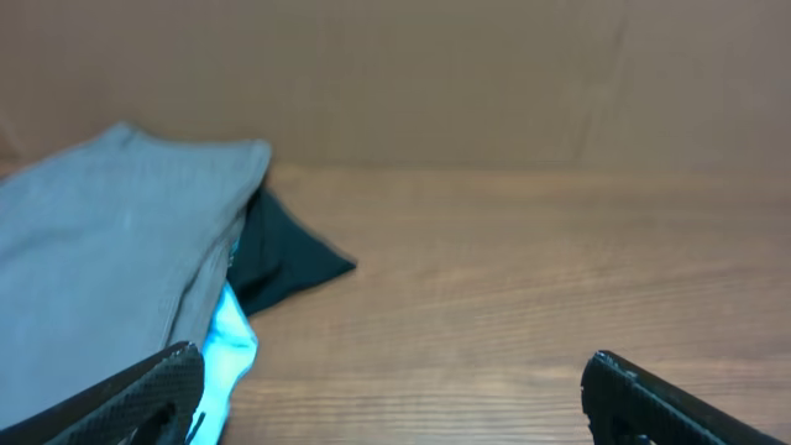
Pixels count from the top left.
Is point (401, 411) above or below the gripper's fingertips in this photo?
below

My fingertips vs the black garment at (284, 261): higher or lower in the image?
lower

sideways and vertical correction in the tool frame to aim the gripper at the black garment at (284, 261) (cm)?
left by 10.7 cm / down by 12.8 cm

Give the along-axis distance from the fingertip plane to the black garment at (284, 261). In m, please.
~0.256 m

